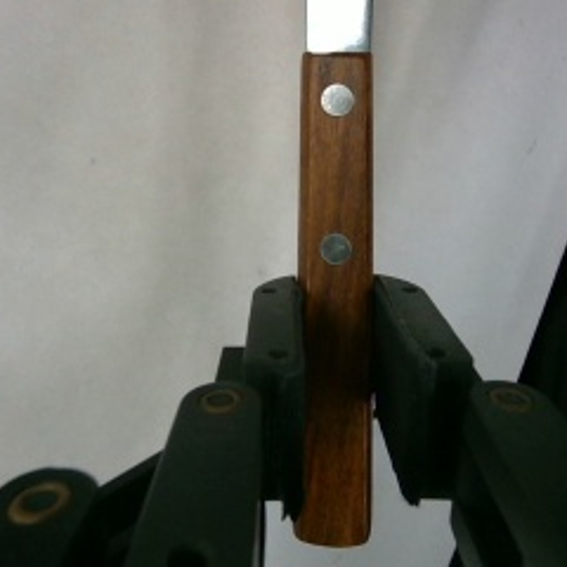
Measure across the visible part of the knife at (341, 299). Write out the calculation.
Physical size: about 1.1 cm
Edges: (304, 299), (370, 300)
Size in pixels = sqrt((370 - 304)^2 + (300 - 299)^2) = 66 px
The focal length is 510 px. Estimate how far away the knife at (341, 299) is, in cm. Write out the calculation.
Distance from the camera = focal length * physical size / size in pixels = 510 * 1.1 / 66 = 8.5 cm
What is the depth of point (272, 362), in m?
0.070
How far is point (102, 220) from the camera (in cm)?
14.4
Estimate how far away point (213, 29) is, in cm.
14.7
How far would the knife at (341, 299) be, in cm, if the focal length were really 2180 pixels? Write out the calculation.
Distance from the camera = focal length * physical size / size in pixels = 2180 * 1.1 / 66 = 36.3 cm
